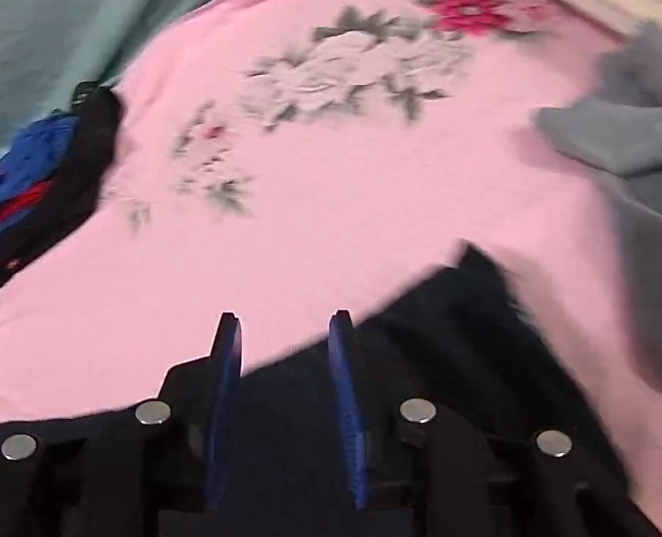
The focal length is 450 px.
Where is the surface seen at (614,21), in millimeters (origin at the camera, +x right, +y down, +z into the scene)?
(194, -153, 224)

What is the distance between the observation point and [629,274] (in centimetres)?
17.2

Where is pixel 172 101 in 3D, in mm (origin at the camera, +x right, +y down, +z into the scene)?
(-177, -186, 462)

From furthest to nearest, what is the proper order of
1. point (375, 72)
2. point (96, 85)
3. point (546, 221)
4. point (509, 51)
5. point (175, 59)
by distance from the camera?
point (96, 85) > point (175, 59) > point (375, 72) > point (509, 51) > point (546, 221)

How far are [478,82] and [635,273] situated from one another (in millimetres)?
177

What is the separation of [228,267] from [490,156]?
180 mm

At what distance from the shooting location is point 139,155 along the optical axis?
1.446ft

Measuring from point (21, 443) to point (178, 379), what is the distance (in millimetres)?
37

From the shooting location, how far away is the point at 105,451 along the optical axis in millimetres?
67

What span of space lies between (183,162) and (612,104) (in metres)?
0.348

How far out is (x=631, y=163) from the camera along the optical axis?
0.186m

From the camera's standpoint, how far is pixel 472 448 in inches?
2.83

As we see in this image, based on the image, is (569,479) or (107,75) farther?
(107,75)

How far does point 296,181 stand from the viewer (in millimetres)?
310

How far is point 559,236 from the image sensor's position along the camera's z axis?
202 millimetres

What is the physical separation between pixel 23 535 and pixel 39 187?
50.2 cm

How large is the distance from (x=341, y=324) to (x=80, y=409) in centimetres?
26.4

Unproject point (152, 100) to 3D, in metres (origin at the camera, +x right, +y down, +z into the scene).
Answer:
(-0.209, -0.195, 0.477)

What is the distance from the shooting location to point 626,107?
0.640ft

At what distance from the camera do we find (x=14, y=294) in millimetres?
429

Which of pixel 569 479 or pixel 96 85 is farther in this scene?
pixel 96 85

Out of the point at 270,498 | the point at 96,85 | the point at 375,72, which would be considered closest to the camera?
the point at 270,498

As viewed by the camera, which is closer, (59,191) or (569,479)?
(569,479)
